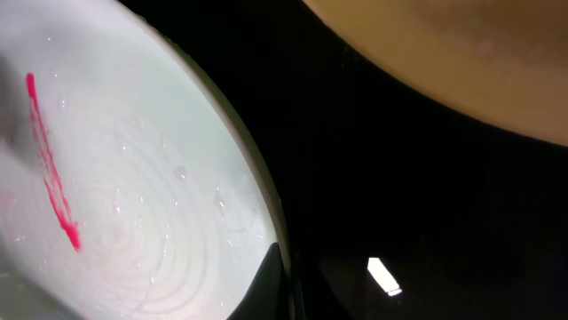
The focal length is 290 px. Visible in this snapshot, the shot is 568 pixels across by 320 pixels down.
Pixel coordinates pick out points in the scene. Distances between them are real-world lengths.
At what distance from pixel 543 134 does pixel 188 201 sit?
0.353 ft

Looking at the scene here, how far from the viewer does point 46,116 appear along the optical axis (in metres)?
0.117

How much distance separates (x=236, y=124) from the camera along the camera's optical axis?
9.1 cm

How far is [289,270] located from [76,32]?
0.352 ft

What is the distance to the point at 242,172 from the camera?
9.6 centimetres

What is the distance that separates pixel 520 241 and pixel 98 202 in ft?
0.496

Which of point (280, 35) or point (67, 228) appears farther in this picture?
point (67, 228)

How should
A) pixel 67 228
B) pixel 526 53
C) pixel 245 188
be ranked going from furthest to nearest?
1. pixel 67 228
2. pixel 245 188
3. pixel 526 53

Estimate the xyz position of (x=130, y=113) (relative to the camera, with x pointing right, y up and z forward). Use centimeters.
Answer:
(-5.4, 1.6, 10.3)

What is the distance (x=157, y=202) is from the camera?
112mm

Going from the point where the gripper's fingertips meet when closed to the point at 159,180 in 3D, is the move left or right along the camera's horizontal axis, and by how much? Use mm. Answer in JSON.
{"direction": "left", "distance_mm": 46}

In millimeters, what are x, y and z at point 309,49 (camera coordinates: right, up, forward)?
(8, 30, 79)

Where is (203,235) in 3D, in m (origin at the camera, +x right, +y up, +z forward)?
(-0.030, -0.029, 0.110)

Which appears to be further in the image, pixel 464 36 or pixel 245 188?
pixel 245 188

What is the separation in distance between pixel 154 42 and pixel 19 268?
158 mm

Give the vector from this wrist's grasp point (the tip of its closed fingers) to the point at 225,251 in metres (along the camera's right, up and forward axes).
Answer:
(-0.021, 0.000, 0.014)

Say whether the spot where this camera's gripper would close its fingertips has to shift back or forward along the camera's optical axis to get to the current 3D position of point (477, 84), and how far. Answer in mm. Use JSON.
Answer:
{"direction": "back", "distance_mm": 24}

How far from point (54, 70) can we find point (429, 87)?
0.130 metres

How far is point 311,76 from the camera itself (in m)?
0.081

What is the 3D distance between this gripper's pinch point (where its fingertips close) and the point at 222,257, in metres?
0.028

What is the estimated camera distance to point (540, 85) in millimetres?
67

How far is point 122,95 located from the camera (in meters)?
0.101

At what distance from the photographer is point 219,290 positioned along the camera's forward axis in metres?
0.116

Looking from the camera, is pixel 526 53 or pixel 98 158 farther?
pixel 98 158

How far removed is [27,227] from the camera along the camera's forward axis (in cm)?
14.6

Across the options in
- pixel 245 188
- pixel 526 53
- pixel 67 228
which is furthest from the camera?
pixel 67 228
